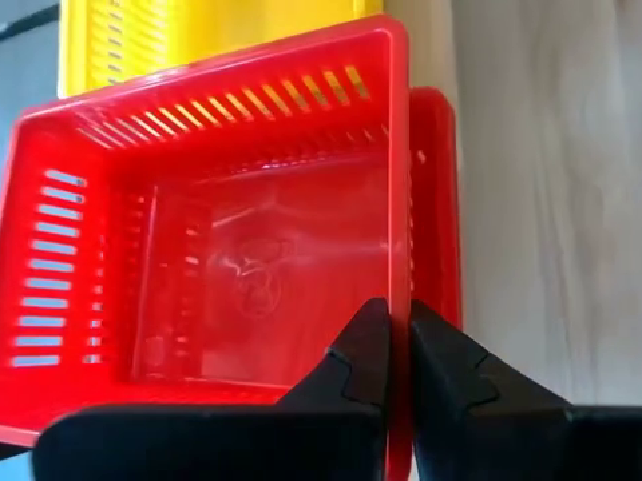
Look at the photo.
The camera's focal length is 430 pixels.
As for the spot at <18, 325> and the spot at <557, 440>, the farther away is the spot at <18, 325>.
The z-distance from the camera to the top red basket located at <199, 254> is 19.0cm.
The spot at <125, 269> and the top red basket located at <199, 254> sit about 3.5cm from each other.
